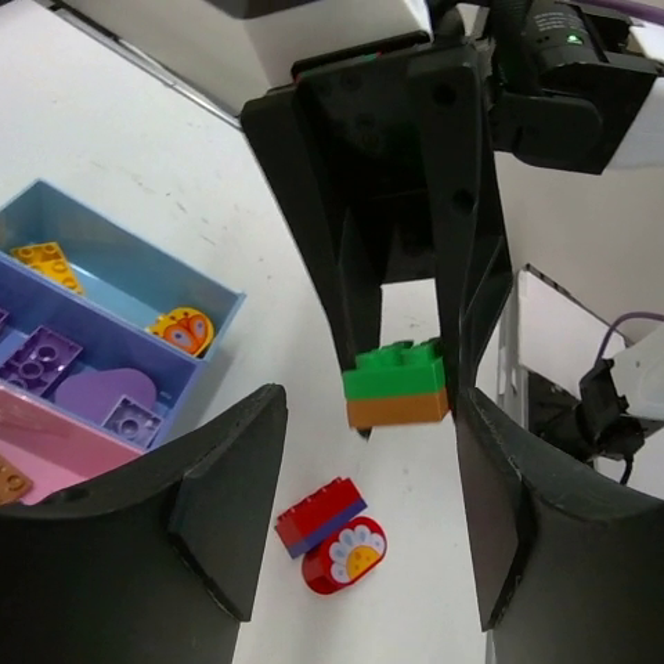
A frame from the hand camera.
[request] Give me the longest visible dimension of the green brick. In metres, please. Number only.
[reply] 0.034
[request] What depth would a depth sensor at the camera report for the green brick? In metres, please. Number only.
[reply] 0.177
